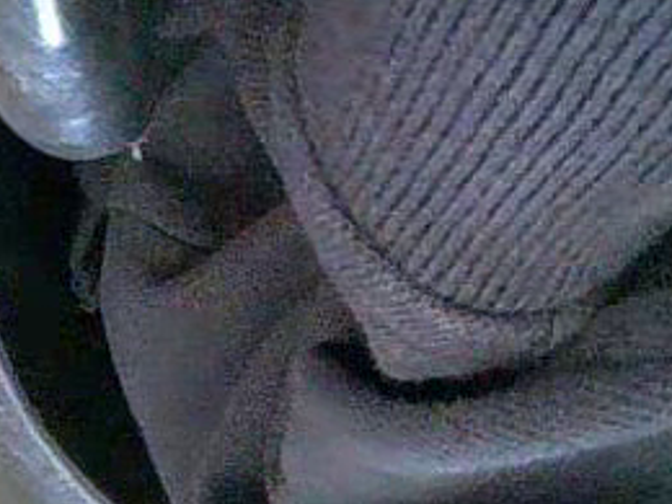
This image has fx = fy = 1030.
Input: For the spot at (383, 463) and the spot at (538, 146), whose distance to the camera is larger?
Output: spot at (383, 463)
Input: How much distance separates the camera from the spot at (218, 11) in cm?
Output: 8.5
Input: Say how far the spot at (189, 19) is from the spot at (538, 146). [cm]
Output: 4.0
Input: Tell me how far it is between the spot at (383, 463) and the spot at (365, 246). [cm]
Output: 2.0
Input: How far does the camera sit from the spot at (326, 350) in cm?
Output: 8.6
Input: Depth of the spot at (365, 246) from the viewer in cm?
Output: 6.9
Input: Camera-to-spot at (189, 19) range in cm?
Output: 8.9
